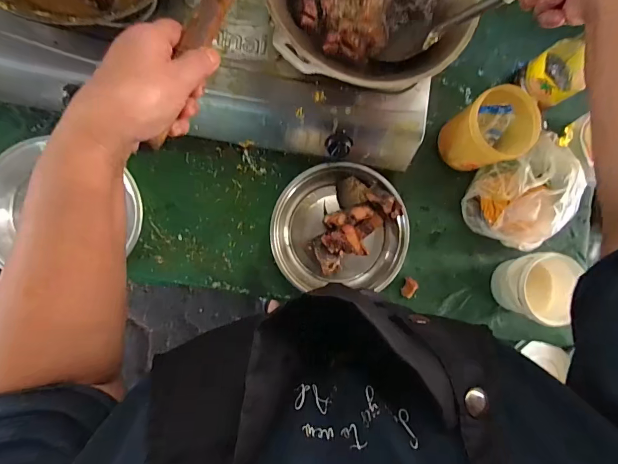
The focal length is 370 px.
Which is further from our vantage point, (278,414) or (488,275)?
(488,275)

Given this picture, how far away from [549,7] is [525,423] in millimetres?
378

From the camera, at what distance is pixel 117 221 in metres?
0.29

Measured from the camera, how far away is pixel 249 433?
6.77 inches

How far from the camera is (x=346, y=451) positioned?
0.19 m

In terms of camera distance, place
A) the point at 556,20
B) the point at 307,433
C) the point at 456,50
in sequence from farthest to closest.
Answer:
1. the point at 456,50
2. the point at 556,20
3. the point at 307,433

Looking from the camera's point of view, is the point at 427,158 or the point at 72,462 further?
the point at 427,158

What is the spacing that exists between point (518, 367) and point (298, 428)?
0.14 m

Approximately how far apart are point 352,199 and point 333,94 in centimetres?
19.4

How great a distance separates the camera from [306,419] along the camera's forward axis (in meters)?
0.21

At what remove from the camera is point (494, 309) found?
0.73 meters

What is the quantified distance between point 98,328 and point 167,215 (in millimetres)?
433

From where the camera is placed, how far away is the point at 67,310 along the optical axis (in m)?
0.27

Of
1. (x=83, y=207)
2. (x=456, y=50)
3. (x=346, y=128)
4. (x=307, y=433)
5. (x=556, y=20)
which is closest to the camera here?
(x=307, y=433)

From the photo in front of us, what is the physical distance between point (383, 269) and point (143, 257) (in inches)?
17.36

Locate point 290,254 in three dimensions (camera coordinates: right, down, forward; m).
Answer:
(-0.034, 0.041, 0.689)

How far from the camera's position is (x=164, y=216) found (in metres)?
0.69

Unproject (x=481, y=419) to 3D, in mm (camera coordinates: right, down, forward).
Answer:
(86, 93, 178)

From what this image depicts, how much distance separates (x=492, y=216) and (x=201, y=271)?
1.888 feet

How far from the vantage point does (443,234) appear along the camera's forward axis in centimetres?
73.4

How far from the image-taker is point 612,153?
264 millimetres

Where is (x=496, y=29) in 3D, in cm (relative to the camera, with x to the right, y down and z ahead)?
(38.4, -41.4, 72.7)

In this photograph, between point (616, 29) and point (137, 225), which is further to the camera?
point (137, 225)
